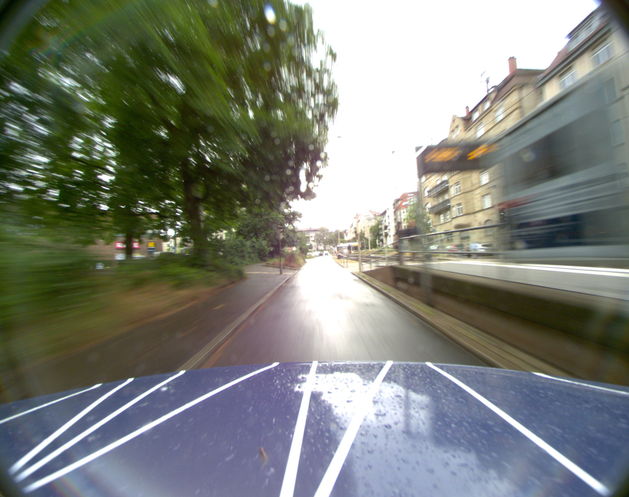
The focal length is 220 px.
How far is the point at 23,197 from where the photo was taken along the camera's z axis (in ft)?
38.8

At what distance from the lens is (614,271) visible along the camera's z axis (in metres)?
1.97

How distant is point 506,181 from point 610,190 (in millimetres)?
1169

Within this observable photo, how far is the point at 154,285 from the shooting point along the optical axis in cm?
639

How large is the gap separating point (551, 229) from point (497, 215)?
80 cm

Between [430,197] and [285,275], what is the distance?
134 feet

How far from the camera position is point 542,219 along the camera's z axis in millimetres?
2581

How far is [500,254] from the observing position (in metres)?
3.21

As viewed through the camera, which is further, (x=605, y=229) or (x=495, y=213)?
(x=495, y=213)

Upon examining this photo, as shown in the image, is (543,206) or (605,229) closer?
(605,229)

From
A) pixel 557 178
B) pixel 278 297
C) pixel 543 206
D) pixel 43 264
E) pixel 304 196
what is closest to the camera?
pixel 557 178

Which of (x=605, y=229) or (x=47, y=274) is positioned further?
(x=47, y=274)

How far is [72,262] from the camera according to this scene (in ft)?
13.7

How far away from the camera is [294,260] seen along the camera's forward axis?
2009 centimetres

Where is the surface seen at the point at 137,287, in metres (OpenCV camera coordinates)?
(-4.82, 0.98, 5.99)

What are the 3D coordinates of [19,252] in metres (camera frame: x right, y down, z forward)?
(-3.98, 0.02, 2.96)

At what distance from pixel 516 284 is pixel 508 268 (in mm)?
310

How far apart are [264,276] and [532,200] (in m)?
13.4

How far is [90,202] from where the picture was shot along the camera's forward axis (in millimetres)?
16802

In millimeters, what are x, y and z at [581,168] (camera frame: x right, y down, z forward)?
(2629, -815, 2188)

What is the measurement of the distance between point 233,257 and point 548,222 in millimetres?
19402

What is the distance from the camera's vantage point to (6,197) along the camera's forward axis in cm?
1100

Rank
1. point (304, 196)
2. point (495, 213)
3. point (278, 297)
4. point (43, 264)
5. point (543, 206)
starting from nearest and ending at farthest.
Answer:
1. point (543, 206)
2. point (495, 213)
3. point (43, 264)
4. point (278, 297)
5. point (304, 196)
